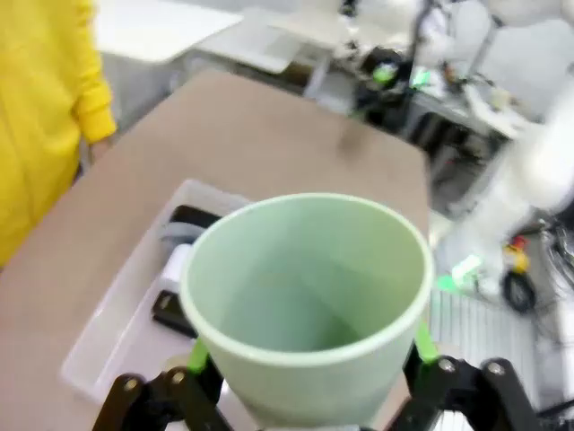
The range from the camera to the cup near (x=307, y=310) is 0.152 m.
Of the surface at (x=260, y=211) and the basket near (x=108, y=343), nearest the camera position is the surface at (x=260, y=211).
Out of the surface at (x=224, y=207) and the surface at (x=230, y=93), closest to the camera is the surface at (x=224, y=207).
